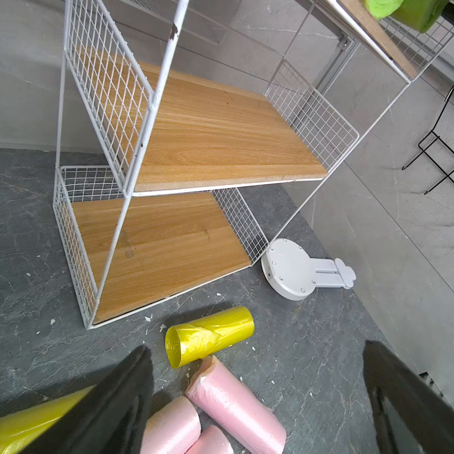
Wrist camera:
From the tips of the fingers, how far forward along the approach axis is the pale pink roll at 216,391? Tell me briefly. 13 centimeters or so.
fingers -> the glossy yellow roll at 4,436: lateral, vertical, depth? Answer in a sentence. The fingertips need to go 22 centimeters left, 16 centimeters down and 5 centimeters forward.
Need the left-right offset of the pale pink roll at 216,391 wrt the fingertips. Tell me briefly. Roughly 6 centimeters left.
